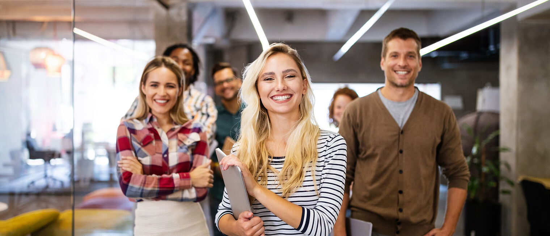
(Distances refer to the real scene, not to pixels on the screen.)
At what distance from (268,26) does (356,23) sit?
113 cm

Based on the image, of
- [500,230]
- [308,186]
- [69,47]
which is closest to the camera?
[308,186]

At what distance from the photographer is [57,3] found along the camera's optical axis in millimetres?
2527

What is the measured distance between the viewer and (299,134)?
139 cm

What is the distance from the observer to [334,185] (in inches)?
49.9

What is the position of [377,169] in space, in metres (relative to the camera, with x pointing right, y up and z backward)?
(0.63, -0.32, -2.00)

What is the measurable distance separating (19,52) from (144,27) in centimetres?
181

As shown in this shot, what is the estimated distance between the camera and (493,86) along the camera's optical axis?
4.15 meters

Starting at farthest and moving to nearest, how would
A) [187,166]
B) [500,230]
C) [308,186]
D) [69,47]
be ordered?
[500,230] → [69,47] → [187,166] → [308,186]

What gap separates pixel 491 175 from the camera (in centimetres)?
414

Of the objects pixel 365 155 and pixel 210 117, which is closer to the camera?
pixel 365 155

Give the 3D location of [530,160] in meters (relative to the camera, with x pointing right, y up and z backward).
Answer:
(3.14, -0.52, -4.02)

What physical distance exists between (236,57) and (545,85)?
379cm

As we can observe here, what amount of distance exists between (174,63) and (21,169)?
1.39m

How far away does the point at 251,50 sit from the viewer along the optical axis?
4.28 meters

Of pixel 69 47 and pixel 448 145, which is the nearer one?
pixel 448 145

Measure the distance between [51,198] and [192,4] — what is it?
2.85m

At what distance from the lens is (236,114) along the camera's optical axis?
3426 mm

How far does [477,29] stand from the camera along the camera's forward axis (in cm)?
417

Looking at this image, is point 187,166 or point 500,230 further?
point 500,230

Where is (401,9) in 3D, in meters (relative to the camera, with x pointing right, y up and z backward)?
(1.59, 1.35, -4.11)

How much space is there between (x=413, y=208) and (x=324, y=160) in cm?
94

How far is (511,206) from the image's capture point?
161 inches
